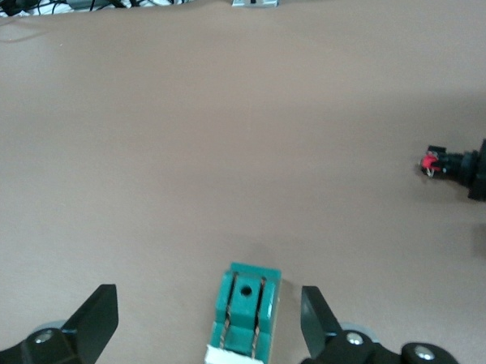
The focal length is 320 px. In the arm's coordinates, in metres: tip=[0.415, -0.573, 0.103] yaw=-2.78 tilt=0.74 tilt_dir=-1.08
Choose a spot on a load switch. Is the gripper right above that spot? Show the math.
Load switch: pixel (243, 327)
Where the gripper would land: (229, 335)
Error right in the picture ≈ 0.009 m
Error up in the picture ≈ 0.004 m
Picture right, in the arm's axes = (cos(yaw), sin(yaw)) = (cos(-2.78), sin(-2.78)) = (-0.935, -0.354)
Picture up, in the arm's axes = (-sin(yaw), cos(yaw)) = (0.354, -0.935)
Move = error right × picture right + error up × picture up = 0.009 × (-0.935, -0.354) + 0.004 × (0.354, -0.935) = (-0.007, -0.007) m
New position = tip + move = (0.415, -0.573) + (-0.007, -0.007) = (0.408, -0.580) m
Length of the move = √((-0.007)² + (-0.007)²) = 0.010 m
Lined up (within 0.02 m)? 0.010 < 0.02, so yes
